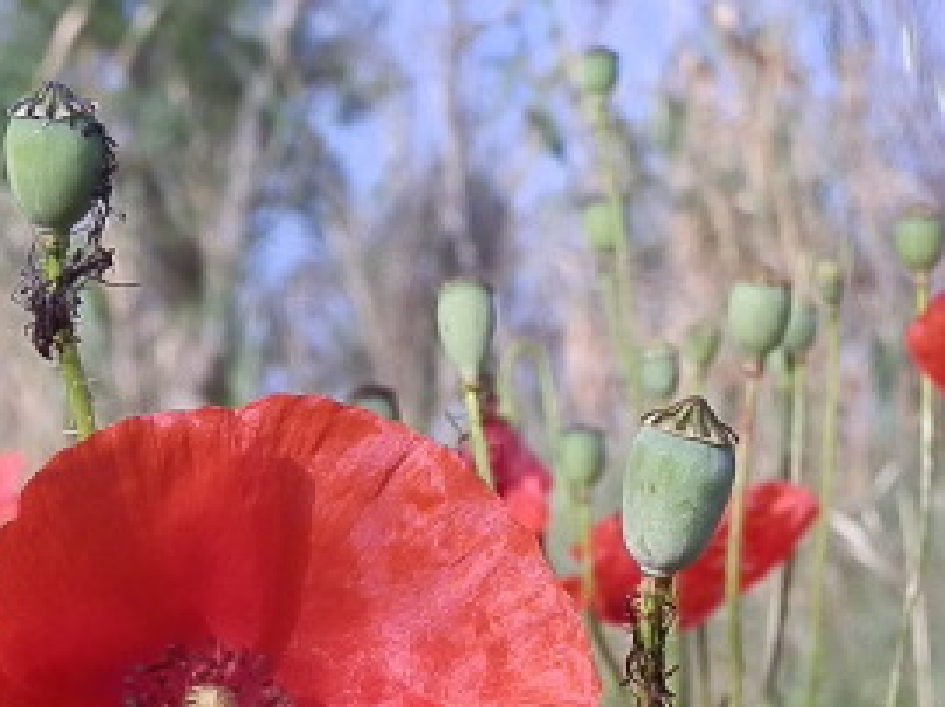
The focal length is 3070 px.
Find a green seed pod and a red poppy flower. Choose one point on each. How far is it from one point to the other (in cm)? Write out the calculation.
Green seed pod: pixel (677, 484), depth ≈ 25.6 cm
Red poppy flower: pixel (260, 621), depth ≈ 30.8 cm
Difference in the image plane ≈ 3.7 cm
Depth difference = 30.8 − 25.6 = 5.2 cm
Distance = √(difference in the image plane² + depth difference²) = √(3.7² + 5.2²) = 6.4 cm
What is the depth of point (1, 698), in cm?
29.4
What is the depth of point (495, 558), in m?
0.293
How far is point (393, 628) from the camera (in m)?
0.302
